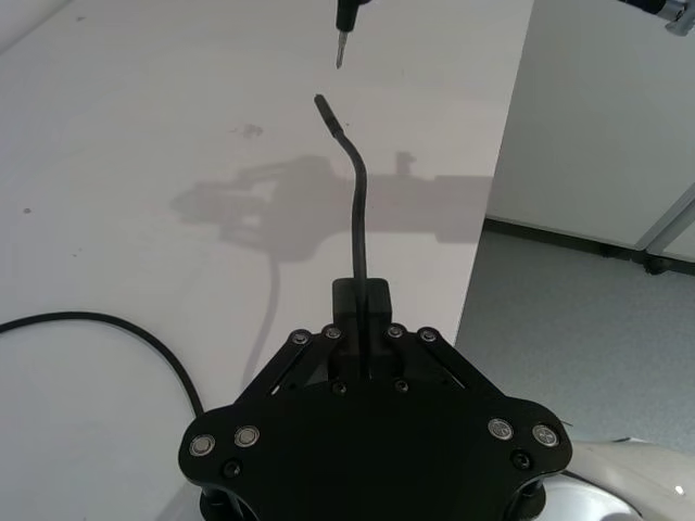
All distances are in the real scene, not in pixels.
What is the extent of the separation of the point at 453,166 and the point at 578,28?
2.336ft

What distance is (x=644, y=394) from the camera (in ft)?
3.609

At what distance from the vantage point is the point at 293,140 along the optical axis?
1.329 feet

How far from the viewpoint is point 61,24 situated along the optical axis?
488 mm

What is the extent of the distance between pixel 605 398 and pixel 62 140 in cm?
124.3

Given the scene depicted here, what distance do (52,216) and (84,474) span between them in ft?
0.637

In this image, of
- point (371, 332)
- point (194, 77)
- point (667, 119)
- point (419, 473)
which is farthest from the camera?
point (667, 119)

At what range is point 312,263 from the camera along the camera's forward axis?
0.316 m

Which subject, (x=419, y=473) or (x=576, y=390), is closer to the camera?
(x=419, y=473)

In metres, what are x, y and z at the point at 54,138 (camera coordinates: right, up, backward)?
(-0.253, 0.108, -0.367)

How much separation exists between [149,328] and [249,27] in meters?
0.433

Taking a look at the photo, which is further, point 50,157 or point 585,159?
point 585,159

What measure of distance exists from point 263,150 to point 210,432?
0.322 meters

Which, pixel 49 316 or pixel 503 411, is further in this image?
pixel 49 316

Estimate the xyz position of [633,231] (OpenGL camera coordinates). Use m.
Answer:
(0.841, 0.089, -1.240)

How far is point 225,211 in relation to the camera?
33.8cm

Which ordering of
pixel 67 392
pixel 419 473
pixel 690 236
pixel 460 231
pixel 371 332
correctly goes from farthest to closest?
pixel 690 236 → pixel 460 231 → pixel 67 392 → pixel 371 332 → pixel 419 473

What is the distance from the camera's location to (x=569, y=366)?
1129 mm

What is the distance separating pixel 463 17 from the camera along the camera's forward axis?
22.23 inches

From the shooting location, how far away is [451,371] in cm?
14.3

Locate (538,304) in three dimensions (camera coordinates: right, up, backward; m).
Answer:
(0.561, -0.124, -1.247)

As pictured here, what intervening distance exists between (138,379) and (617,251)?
1568 mm

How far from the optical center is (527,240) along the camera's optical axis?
1.407 metres
